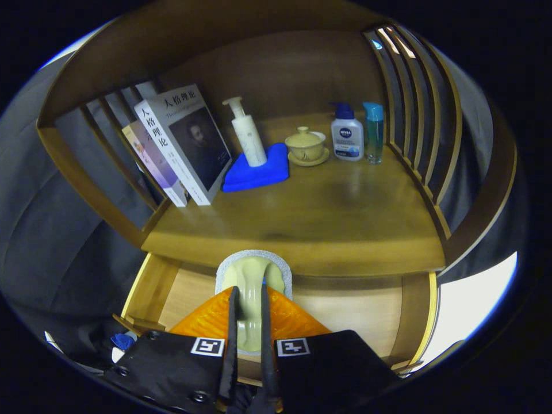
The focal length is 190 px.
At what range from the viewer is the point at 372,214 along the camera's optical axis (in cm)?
25.3

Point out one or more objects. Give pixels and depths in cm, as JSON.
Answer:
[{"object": "drawer", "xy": [364, 314], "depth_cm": 24.0}, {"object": "wooden countertop", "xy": [319, 223], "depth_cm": 26.5}, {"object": "white pump bottle", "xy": [247, 133], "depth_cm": 34.5}, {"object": "teal bottle", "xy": [374, 132], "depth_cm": 28.6}, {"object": "folded blue cloth", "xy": [257, 170], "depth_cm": 37.3}, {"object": "saucer", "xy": [309, 164], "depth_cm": 36.2}]

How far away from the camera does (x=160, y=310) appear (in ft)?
0.976

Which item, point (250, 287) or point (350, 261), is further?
point (350, 261)

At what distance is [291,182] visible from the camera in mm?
354

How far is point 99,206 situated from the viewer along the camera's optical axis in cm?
22.7

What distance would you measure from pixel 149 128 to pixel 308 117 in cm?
33.5

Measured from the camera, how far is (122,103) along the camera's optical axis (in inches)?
9.30

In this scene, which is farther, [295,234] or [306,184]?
[306,184]

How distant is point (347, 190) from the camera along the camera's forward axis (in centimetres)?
30.3

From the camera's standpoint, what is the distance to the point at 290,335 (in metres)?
0.070

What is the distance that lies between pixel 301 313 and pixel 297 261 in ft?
0.441

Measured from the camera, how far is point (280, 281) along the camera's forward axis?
0.475 feet

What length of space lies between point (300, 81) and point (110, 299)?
127.3 centimetres

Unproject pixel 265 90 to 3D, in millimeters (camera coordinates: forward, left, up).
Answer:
(349, 14, 303)

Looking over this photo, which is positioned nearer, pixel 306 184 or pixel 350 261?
pixel 350 261

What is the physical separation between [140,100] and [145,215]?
66.3cm

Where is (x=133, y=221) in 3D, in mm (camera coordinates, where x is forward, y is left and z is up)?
(713, 680, -74)
